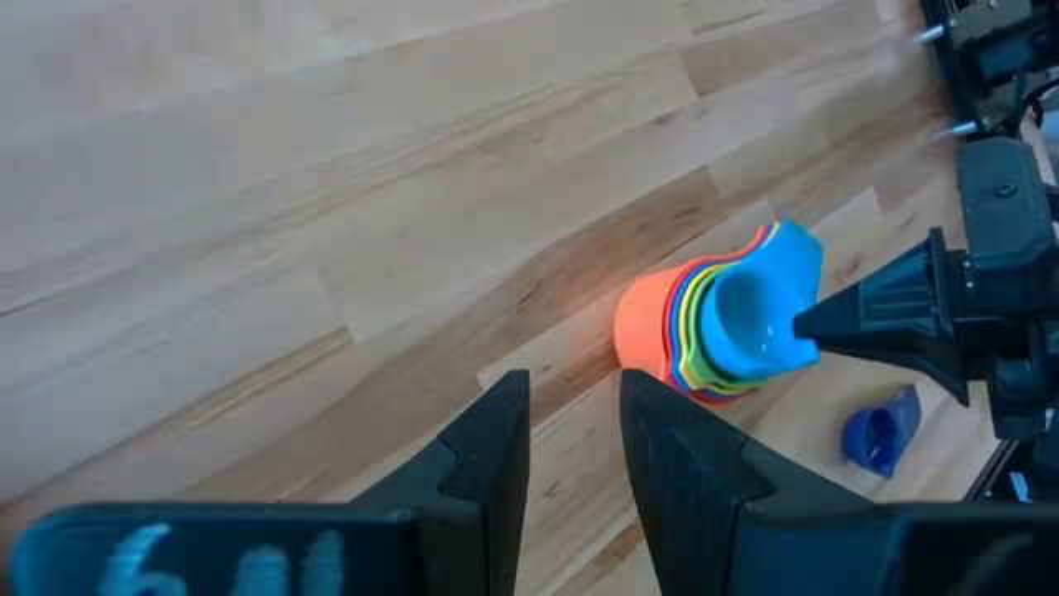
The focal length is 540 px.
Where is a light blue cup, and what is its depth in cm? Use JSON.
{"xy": [766, 288], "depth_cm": 29.1}
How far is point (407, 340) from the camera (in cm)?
27.6
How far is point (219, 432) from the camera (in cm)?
23.2
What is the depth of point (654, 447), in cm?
8.5
